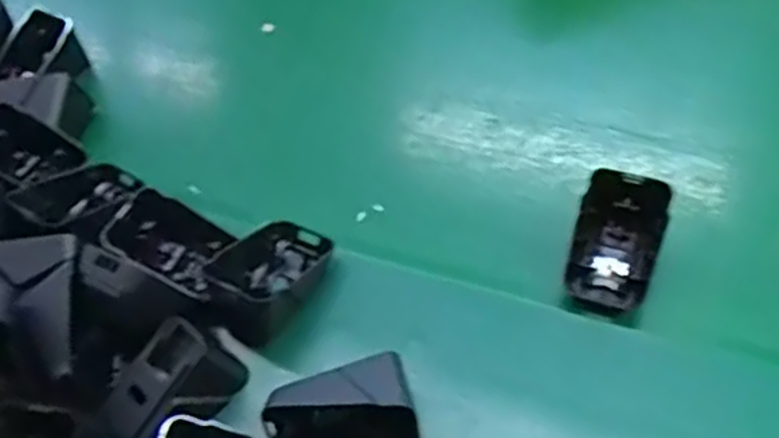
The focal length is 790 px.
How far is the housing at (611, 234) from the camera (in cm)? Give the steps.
Endpoints: (634, 174), (598, 313)
Physical size ≈ 7.4 cm
Size in pixels = √((634 - 598)² + (313 - 174)²) = 144 px
Distance from the camera = focal length × physical size / size in pixels = 790 × 7.4 / 144 = 40.6 cm
